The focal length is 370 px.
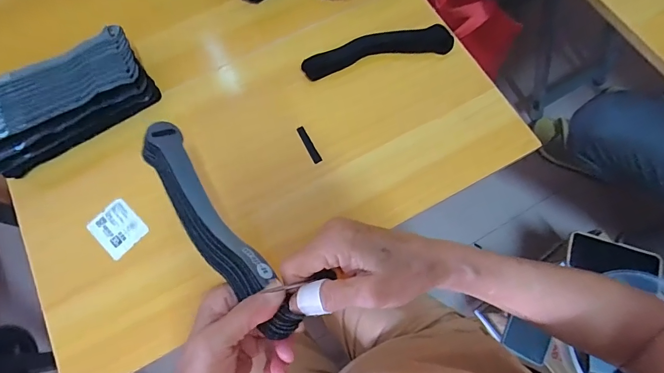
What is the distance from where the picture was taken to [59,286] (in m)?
0.425

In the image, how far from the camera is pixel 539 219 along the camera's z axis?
94.7 centimetres

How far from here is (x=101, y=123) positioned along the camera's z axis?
18.23 inches

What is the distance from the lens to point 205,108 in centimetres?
48.0

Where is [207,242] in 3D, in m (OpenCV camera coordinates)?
(-0.092, 0.041, 0.274)

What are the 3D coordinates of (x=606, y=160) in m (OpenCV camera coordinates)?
(0.451, -0.042, 0.612)

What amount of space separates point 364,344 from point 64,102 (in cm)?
46.5

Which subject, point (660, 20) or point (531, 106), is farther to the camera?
point (531, 106)

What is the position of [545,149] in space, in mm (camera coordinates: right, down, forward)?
(566, -98, 985)

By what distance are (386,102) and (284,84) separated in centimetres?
13.7

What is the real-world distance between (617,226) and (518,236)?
8.39 inches

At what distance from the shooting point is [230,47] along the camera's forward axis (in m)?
0.512

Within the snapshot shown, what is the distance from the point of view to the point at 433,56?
50.4 centimetres

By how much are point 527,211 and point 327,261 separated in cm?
87.8

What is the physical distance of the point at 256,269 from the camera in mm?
260

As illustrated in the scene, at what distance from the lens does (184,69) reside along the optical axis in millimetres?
507

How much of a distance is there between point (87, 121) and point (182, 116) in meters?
0.109

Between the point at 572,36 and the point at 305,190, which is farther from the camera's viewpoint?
the point at 572,36

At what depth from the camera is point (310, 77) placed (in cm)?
49.0

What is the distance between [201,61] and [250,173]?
0.183 m

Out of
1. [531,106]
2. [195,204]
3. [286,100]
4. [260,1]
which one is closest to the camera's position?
[195,204]

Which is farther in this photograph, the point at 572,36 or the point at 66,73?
the point at 572,36

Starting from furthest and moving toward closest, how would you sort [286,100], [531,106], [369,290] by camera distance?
1. [531,106]
2. [286,100]
3. [369,290]
